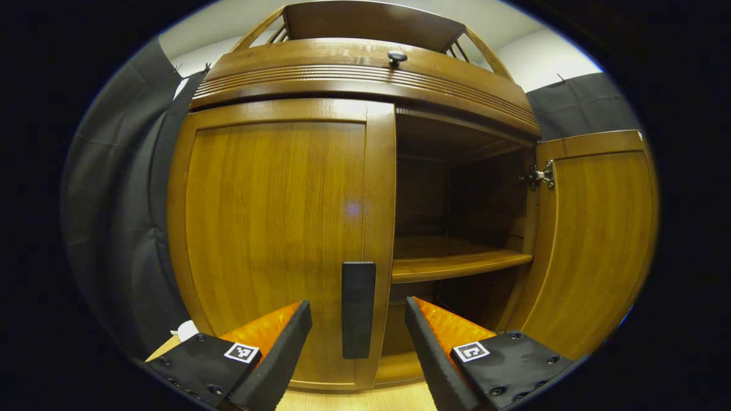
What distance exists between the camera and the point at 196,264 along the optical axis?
0.17 m

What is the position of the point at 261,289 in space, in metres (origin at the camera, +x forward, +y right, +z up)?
(0.190, -0.120, -0.110)

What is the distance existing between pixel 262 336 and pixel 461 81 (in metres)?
0.37

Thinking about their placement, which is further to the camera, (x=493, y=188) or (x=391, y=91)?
(x=493, y=188)

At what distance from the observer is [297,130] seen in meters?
0.19

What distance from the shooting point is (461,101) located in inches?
8.51

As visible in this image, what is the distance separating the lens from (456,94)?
0.21 metres

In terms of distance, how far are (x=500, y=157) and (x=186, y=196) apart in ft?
1.79

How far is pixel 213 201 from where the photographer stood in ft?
0.58

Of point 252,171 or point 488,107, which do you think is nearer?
point 252,171

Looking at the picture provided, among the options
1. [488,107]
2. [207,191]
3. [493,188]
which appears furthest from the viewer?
[493,188]

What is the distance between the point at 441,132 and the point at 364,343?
1.180 ft

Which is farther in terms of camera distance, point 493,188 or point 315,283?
point 493,188

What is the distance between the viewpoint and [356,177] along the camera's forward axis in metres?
0.20

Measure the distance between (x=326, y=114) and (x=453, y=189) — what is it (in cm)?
47.3

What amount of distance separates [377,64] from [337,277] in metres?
0.29

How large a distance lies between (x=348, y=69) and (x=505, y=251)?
1.372 ft

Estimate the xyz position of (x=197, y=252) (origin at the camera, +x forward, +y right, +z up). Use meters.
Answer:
(0.173, -0.204, -0.063)

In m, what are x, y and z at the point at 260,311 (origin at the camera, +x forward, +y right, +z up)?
(0.188, -0.127, -0.146)

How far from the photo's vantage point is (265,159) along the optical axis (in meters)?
0.18

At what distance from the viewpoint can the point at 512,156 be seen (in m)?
0.31

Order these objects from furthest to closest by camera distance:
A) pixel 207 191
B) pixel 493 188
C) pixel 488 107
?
pixel 493 188 → pixel 488 107 → pixel 207 191

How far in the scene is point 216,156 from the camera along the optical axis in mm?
173
